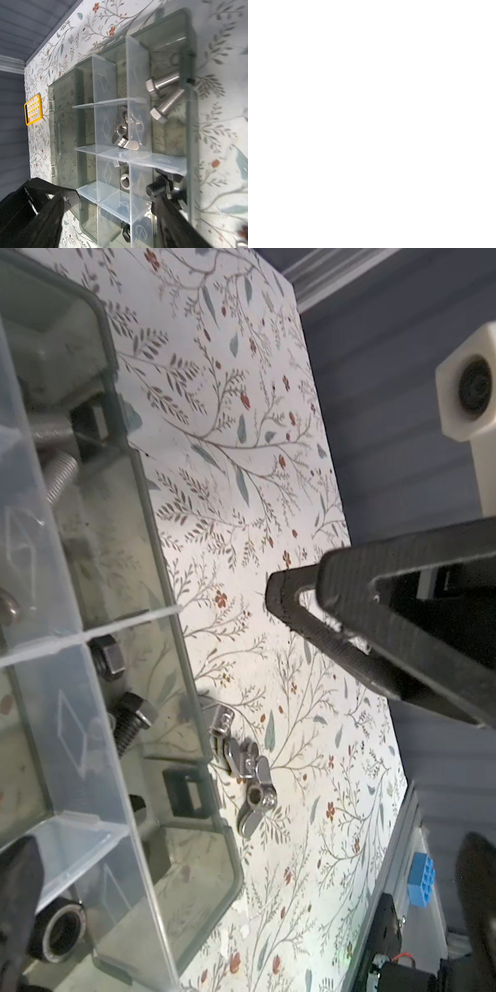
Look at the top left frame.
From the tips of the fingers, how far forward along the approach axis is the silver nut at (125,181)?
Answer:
4.1in
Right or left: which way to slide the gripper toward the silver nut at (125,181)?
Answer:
Right
